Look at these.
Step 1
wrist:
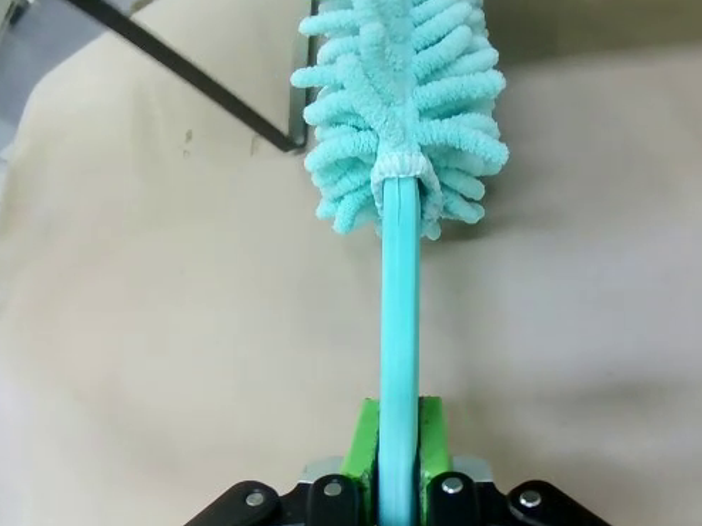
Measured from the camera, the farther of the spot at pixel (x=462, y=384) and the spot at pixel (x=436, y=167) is the spot at pixel (x=462, y=384).
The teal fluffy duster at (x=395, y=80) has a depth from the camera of 5.4 in.
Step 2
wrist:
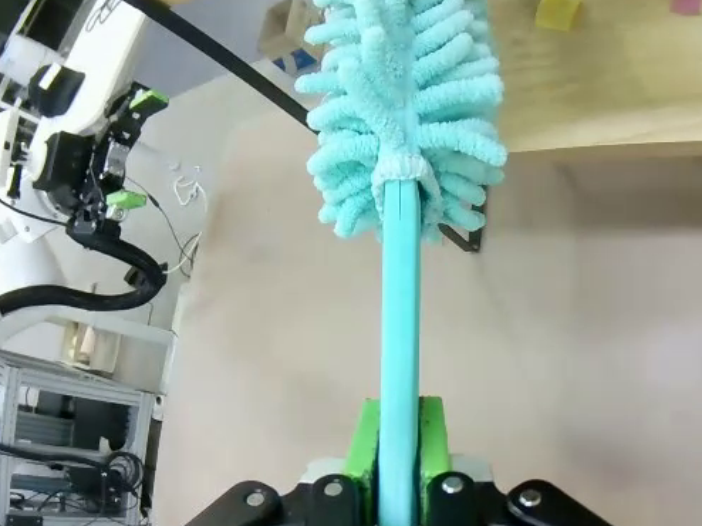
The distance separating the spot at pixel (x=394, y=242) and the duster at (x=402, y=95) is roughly 1.6 in.
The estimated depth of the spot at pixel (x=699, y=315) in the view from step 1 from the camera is 6.5 in.
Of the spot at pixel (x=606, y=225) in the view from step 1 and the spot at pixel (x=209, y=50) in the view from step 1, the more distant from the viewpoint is the spot at pixel (x=209, y=50) in the view from step 1.
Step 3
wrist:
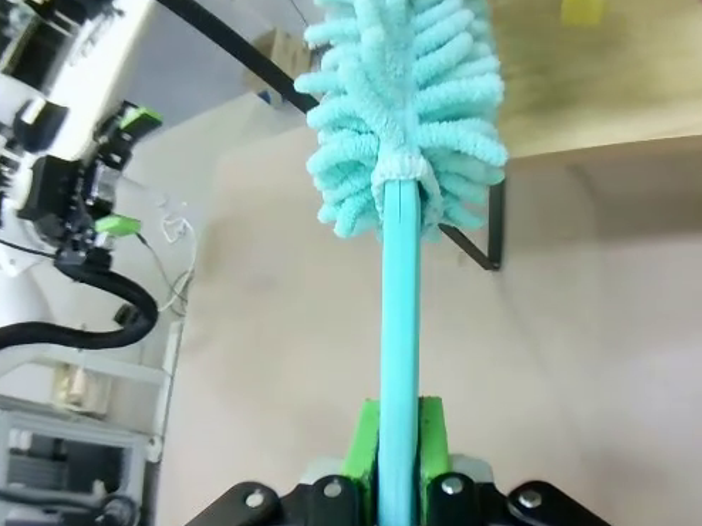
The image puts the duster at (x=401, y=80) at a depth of 5.4 in.
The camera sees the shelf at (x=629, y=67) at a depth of 9.0 in.
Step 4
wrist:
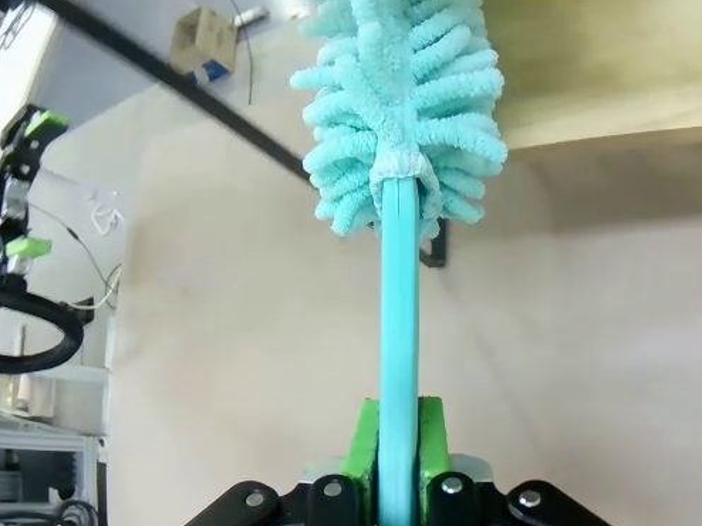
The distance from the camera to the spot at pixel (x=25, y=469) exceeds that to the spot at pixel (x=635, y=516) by 56.7 in.
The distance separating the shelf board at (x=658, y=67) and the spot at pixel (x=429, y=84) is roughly 5.1 in.
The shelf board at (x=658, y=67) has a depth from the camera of 7.4 in.
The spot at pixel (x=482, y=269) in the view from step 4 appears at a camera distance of 14.7 in.
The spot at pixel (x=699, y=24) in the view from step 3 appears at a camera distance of 8.3 in.
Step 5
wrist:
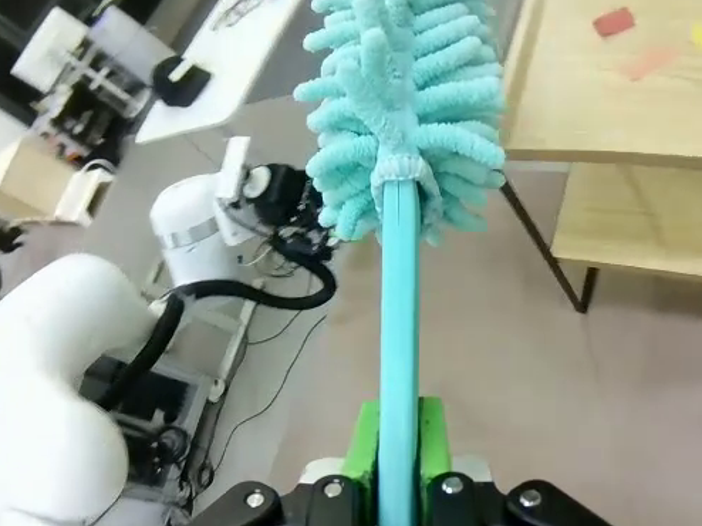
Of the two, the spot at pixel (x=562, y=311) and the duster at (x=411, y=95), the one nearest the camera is the duster at (x=411, y=95).
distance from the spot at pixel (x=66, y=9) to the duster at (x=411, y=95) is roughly 264.5 in
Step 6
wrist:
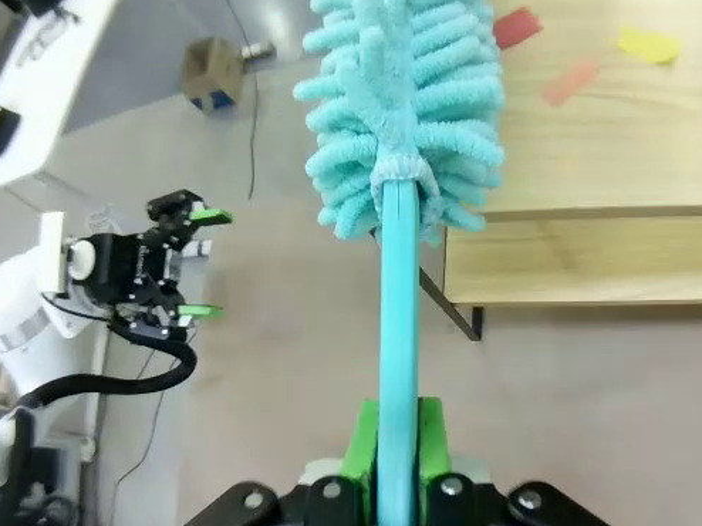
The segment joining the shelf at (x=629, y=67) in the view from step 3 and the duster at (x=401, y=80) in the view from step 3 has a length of 6.7 in.
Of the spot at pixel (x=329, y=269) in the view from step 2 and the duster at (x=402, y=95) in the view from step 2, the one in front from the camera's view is the duster at (x=402, y=95) in the view from step 2.
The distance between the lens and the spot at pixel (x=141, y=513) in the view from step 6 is 63.2 in.
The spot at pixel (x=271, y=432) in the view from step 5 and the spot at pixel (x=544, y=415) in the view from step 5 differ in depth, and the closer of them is the spot at pixel (x=544, y=415) in the view from step 5.
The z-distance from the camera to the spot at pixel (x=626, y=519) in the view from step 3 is 11.4 in.
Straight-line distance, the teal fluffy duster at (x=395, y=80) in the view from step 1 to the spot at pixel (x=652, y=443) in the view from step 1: 6.3 in.
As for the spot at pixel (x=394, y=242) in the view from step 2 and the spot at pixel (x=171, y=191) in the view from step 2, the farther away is the spot at pixel (x=171, y=191) in the view from step 2.
